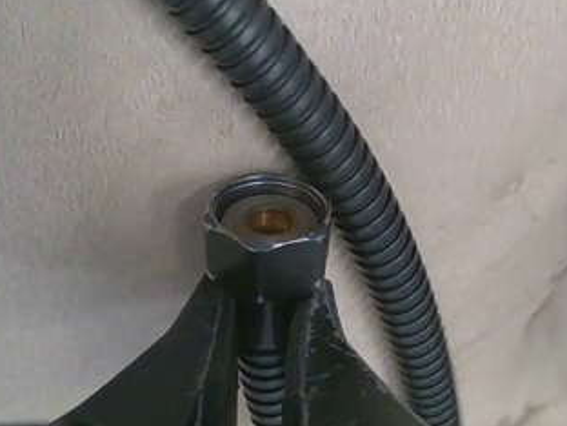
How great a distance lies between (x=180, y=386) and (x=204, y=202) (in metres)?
0.055

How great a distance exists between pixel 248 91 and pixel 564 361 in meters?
0.143

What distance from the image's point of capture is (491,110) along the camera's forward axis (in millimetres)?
151

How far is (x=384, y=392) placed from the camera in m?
0.088

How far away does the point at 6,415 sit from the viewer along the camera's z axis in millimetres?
151

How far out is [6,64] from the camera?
0.113m

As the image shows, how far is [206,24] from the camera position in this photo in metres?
0.111

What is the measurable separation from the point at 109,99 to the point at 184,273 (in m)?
0.042

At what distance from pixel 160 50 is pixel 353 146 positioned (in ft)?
0.131

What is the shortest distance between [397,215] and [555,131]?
45mm

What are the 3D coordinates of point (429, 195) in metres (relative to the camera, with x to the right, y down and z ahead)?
(0.033, -0.004, 0.158)

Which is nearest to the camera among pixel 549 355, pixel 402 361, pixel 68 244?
pixel 68 244

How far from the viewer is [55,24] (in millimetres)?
112

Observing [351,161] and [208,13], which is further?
[351,161]

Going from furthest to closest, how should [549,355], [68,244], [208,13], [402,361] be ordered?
1. [549,355]
2. [402,361]
3. [68,244]
4. [208,13]

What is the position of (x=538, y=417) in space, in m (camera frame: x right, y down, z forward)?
(0.081, 0.064, 0.224)

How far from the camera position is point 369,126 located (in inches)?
5.63

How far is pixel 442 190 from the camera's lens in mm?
159

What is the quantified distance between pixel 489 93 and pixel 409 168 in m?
0.023

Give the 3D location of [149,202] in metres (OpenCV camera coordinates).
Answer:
(-0.025, -0.002, 0.135)

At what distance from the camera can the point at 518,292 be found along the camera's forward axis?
7.38 inches

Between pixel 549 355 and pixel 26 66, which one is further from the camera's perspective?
pixel 549 355

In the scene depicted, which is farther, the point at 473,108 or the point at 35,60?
the point at 473,108
